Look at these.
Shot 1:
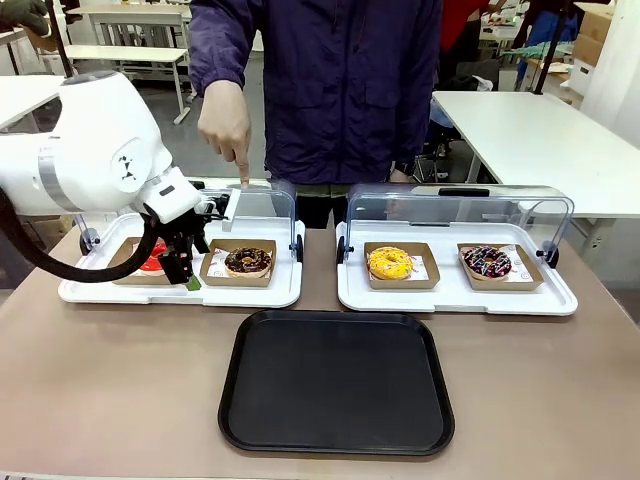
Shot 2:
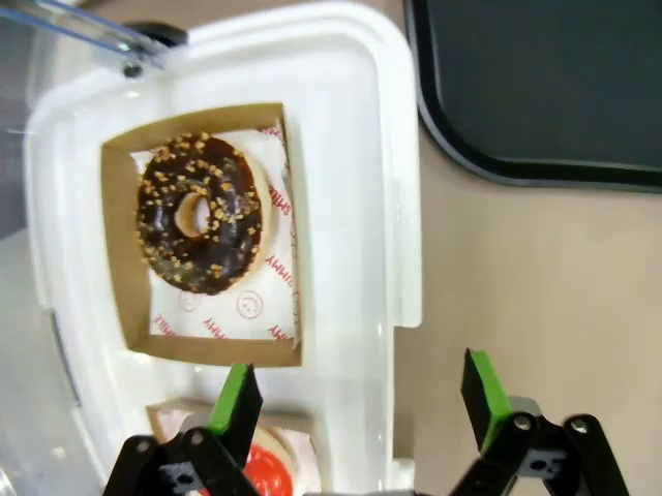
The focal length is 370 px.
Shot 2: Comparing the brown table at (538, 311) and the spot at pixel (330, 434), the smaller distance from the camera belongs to the brown table at (538, 311).
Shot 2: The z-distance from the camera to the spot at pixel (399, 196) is 18.8 centimetres.
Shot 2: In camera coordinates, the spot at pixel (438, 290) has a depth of 22.2 centimetres.
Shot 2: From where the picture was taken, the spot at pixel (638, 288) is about 19.8 centimetres away.
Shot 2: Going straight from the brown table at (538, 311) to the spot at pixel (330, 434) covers 16.5 centimetres.
